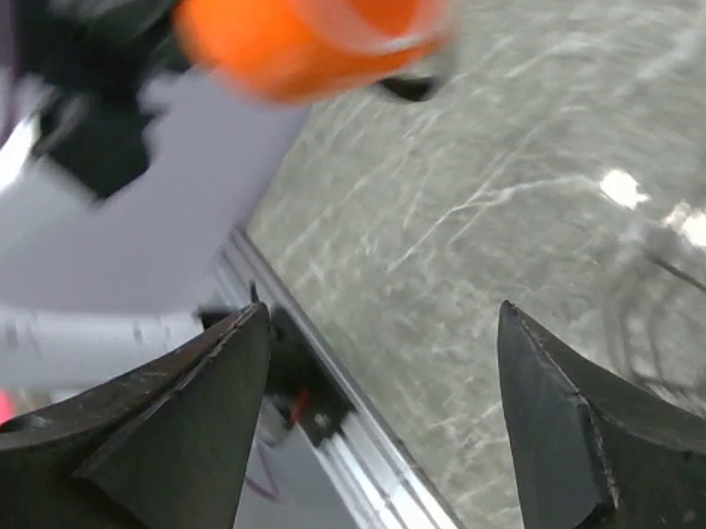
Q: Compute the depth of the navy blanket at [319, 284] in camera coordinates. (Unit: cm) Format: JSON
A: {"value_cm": null}
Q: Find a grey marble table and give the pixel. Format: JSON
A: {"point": [540, 172]}
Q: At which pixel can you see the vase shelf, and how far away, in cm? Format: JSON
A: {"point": null, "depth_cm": null}
